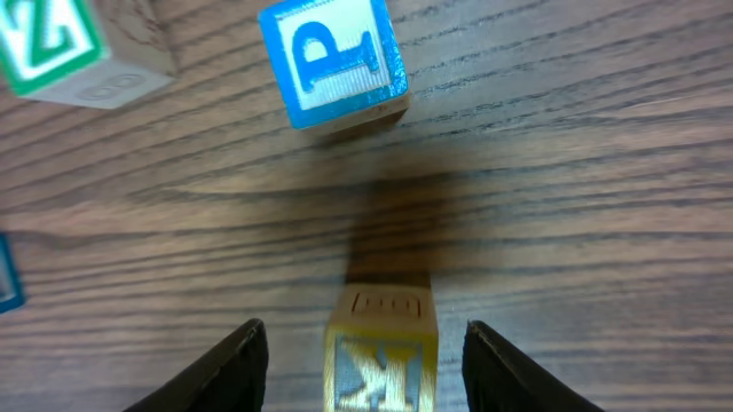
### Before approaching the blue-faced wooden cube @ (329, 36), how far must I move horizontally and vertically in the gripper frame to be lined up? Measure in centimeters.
Left: 0.8 cm / up: 7.1 cm.

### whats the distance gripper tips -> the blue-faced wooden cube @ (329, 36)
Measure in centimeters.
Roughly 7.5 cm.

